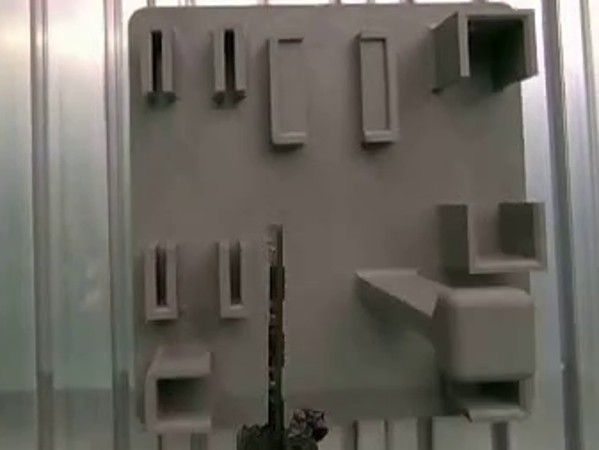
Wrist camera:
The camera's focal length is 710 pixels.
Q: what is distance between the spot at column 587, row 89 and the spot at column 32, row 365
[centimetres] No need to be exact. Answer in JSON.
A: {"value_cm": 33}
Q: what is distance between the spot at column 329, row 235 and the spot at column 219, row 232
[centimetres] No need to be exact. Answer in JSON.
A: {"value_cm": 6}
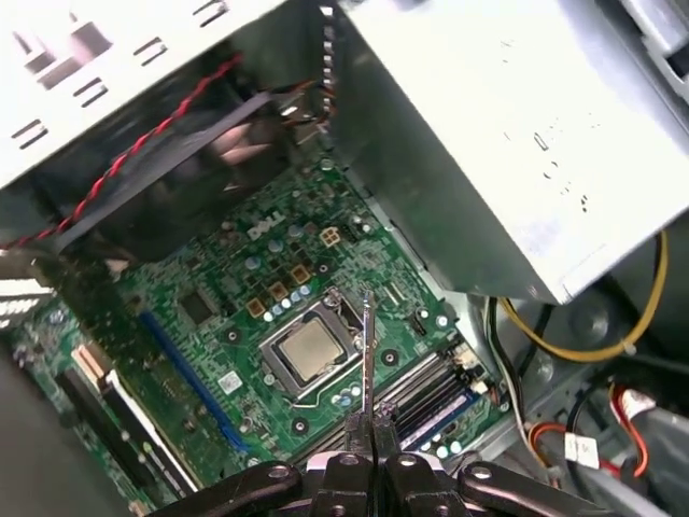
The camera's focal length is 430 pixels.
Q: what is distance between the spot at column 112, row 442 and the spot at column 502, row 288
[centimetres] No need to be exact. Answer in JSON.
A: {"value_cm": 26}
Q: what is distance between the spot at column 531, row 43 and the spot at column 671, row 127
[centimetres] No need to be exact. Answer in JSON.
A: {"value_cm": 6}
